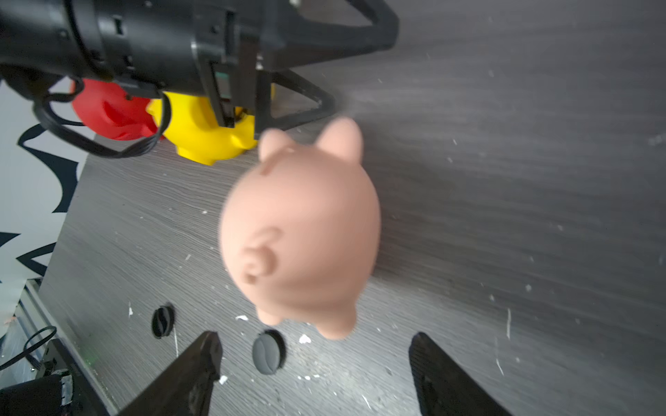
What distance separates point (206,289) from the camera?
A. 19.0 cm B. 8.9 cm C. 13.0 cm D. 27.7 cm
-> D
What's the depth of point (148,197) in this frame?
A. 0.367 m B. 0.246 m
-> A
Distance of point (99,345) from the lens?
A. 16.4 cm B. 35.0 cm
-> B
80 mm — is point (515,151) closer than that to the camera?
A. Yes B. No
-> B
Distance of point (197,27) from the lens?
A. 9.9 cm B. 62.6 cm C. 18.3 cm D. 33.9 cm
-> A
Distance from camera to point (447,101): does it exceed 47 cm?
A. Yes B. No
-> B
